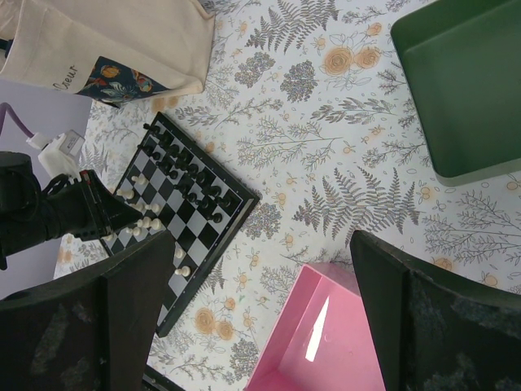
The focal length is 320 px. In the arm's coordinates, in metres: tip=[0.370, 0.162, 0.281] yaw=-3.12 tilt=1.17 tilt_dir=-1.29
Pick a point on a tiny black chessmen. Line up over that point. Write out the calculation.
Tiny black chessmen: at (187, 195)
Where the gripper would land: (383, 258)
Offset right in the image ≈ -0.289 m
Offset up in the image ≈ 0.107 m
Image right, in the arm's axes = (cos(yaw), sin(yaw)) = (cos(-3.12), sin(-3.12)) = (-1.000, -0.022)
Image up, in the arm's axes = (-sin(yaw), cos(yaw)) = (0.022, -1.000)
Move = offset right * image right + offset up * image up = -0.289 * (-1.000, -0.022) + 0.107 * (0.022, -1.000) = (0.291, -0.101) m
New position = tip + move = (0.370, 0.162) + (0.291, -0.101) = (0.661, 0.061) m
Distance to move = sqrt(0.291^2 + (-0.101)^2) = 0.308 m
Lined up already (within 0.02 m)? 0.308 >= 0.02, so no
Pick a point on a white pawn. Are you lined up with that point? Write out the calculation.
White pawn: at (185, 272)
Where the gripper would land: (383, 258)
Offset right in the image ≈ -0.293 m
Offset up in the image ≈ -0.014 m
Image right, in the arm's axes = (cos(yaw), sin(yaw)) = (cos(-3.12), sin(-3.12)) = (-1.000, -0.022)
Image up, in the arm's axes = (-sin(yaw), cos(yaw)) = (0.022, -1.000)
Move = offset right * image right + offset up * image up = -0.293 * (-1.000, -0.022) + (-0.014) * (0.022, -1.000) = (0.293, 0.020) m
New position = tip + move = (0.370, 0.162) + (0.293, 0.020) = (0.663, 0.182) m
Distance to move = sqrt(0.293^2 + 0.020^2) = 0.294 m
Lined up (within 0.02 m)? 0.294 >= 0.02, so no
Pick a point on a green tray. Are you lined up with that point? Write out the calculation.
Green tray: at (458, 46)
Where the gripper would land: (383, 258)
Offset right in the image ≈ 0.106 m
Offset up in the image ≈ 0.230 m
Image right, in the arm's axes = (cos(yaw), sin(yaw)) = (cos(-3.12), sin(-3.12)) = (-1.000, -0.022)
Image up, in the arm's axes = (-sin(yaw), cos(yaw)) = (0.022, -1.000)
Move = offset right * image right + offset up * image up = 0.106 * (-1.000, -0.022) + 0.230 * (0.022, -1.000) = (-0.101, -0.232) m
New position = tip + move = (0.370, 0.162) + (-0.101, -0.232) = (0.269, -0.070) m
Distance to move = sqrt((-0.101)^2 + (-0.232)^2) = 0.253 m
Lined up (within 0.02 m)? 0.253 >= 0.02, so no
